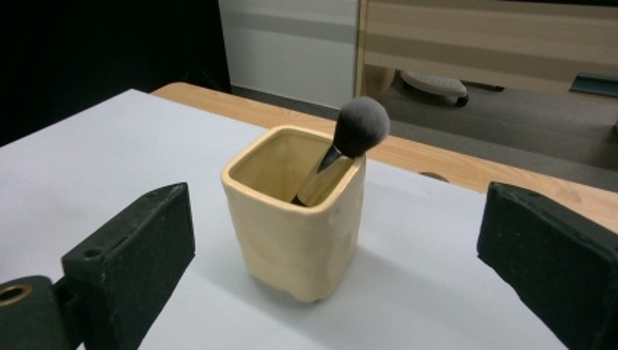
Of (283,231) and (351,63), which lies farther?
(351,63)

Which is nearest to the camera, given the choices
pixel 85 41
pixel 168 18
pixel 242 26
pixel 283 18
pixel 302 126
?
pixel 302 126

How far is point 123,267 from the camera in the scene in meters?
0.06

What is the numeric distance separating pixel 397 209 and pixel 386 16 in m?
1.21

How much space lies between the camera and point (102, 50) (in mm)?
1154

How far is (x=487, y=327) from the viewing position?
23.4 centimetres

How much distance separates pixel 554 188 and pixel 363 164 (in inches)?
11.90

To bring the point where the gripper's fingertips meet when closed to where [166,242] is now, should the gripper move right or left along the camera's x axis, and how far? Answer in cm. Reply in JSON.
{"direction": "left", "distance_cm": 4.3}

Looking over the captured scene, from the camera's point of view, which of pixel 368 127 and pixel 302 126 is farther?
pixel 302 126

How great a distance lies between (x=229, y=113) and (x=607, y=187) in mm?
1469

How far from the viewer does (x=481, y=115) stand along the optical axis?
1674mm

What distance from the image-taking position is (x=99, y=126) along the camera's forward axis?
1.618 ft

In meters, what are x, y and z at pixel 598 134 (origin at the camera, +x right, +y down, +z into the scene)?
(1.383, -0.190, 1.501)

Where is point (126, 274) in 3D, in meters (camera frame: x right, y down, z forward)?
(-0.036, 0.020, 0.062)

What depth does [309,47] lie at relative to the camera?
1.51 meters

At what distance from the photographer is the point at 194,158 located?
41.5 centimetres

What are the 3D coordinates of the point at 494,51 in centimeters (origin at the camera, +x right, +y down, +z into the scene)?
(69.4, -45.7, 117.0)

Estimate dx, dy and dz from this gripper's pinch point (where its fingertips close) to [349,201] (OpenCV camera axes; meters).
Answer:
(0.018, 0.012, 0.099)

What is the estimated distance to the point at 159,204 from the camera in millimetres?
75

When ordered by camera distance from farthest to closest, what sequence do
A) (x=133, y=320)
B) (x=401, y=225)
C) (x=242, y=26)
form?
(x=242, y=26) > (x=401, y=225) > (x=133, y=320)

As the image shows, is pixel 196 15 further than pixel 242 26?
No

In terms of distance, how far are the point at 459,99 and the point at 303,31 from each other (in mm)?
937

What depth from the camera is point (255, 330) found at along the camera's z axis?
0.24m

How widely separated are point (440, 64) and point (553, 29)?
371mm

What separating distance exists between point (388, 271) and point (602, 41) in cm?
122.5

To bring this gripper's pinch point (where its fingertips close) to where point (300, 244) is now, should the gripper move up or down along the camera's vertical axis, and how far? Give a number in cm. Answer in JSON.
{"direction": "down", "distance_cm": 3.6}

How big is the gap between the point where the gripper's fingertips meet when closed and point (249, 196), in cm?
9.3
